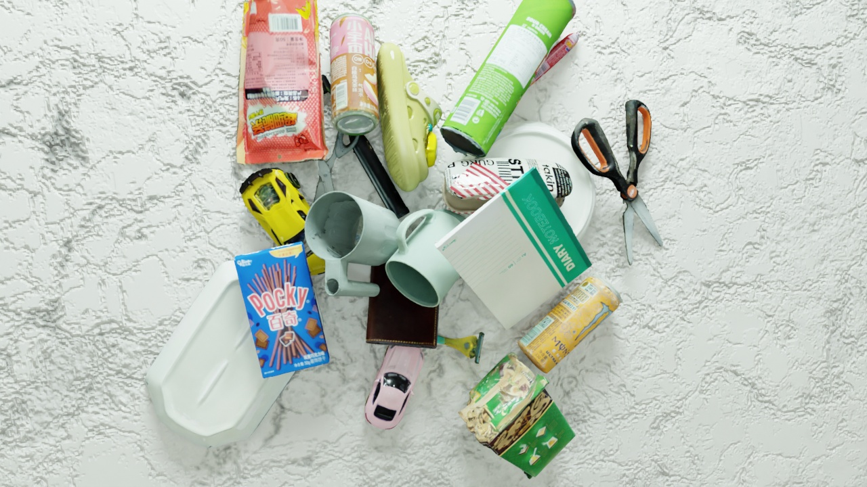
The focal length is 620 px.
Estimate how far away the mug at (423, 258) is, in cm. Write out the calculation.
Opposite edges: (425, 208), (425, 306)
True size ≈ 12.4 cm
Size in pixels = 306 − 208 = 98 px
Distance = focal length × true size ÷ size in pixels = 620 × 12.4 ÷ 98 = 78.4 cm
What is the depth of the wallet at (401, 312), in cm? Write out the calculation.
Opposite edges: (384, 265), (384, 345)
True size ≈ 10.6 cm
Size in pixels = 345 − 265 = 80 px
Distance = focal length × true size ÷ size in pixels = 620 × 10.6 ÷ 80 = 82.2 cm
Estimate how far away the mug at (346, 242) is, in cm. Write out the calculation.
Opposite edges: (343, 191), (343, 296)
True size ≈ 12.9 cm
Size in pixels = 296 − 191 = 105 px
Distance = focal length × true size ÷ size in pixels = 620 × 12.9 ÷ 105 = 76.2 cm
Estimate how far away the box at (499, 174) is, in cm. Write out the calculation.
Opposite edges: (443, 189), (571, 179)
True size ≈ 16.4 cm
Size in pixels = √((571 − 443)² + (189 − 179)²) = 128 px
Distance = focal length × true size ÷ size in pixels = 620 × 16.4 ÷ 128 = 79.4 cm
